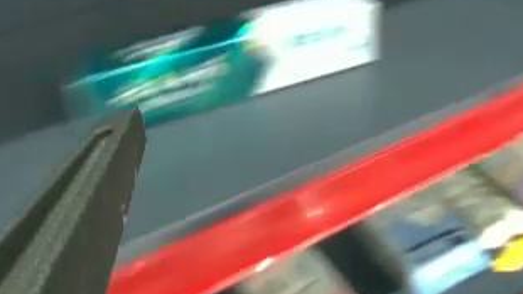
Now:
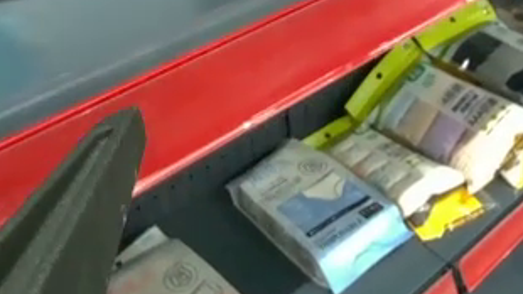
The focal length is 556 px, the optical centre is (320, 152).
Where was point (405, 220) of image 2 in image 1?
[486, 252]
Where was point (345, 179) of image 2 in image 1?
[442, 211]
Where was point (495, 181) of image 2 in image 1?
out of view
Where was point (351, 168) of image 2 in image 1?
[447, 201]
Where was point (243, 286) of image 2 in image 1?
[348, 284]
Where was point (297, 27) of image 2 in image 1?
[442, 137]
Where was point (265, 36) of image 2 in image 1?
[422, 142]
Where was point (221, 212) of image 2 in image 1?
hidden
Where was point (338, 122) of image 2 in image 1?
hidden
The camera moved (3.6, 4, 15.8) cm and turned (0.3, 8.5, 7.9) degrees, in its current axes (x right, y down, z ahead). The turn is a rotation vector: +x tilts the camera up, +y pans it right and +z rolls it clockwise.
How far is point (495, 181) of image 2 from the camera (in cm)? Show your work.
Same point in image 1: out of view, so can't triangulate
Depth by eye ~ 73.5 cm
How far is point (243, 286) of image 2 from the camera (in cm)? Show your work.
Same point in image 1: (348, 284)
Lens distortion: small
Corrected for the turn = (348, 284) rotated by (-0.3, -8.5, -7.9) degrees = (284, 288)
Shift in x = 284 - 243 = 41 px
Pixels from centre = 284 - 320 = -36 px
Depth = (focal length * move right - pixels from centre * move ahead) / shift = (556 * 3.6 - (-36) * 15.8) / 41 = (2001.6 - (-568.8)) / 41 = 2570.4 / 41 = 62.7 cm
